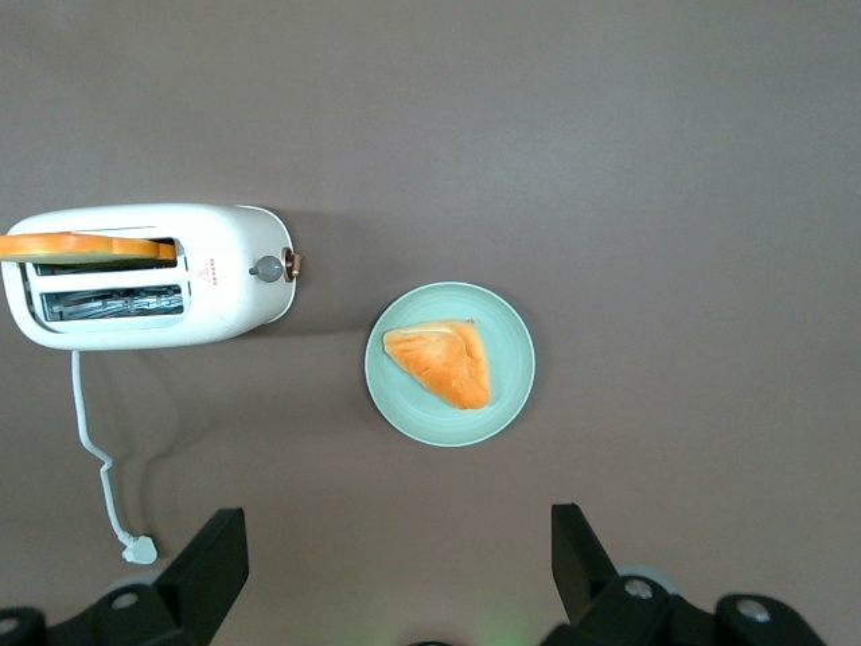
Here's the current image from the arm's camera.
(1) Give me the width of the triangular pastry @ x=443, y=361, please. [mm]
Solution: The triangular pastry @ x=443, y=361: about 95 millimetres.
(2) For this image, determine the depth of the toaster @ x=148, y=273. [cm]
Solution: Approximately 46.0 centimetres.
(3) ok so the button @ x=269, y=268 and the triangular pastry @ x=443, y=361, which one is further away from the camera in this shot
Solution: The triangular pastry lies farther out.
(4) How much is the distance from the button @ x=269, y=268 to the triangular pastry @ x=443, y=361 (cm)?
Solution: The distance is about 21.6 centimetres.
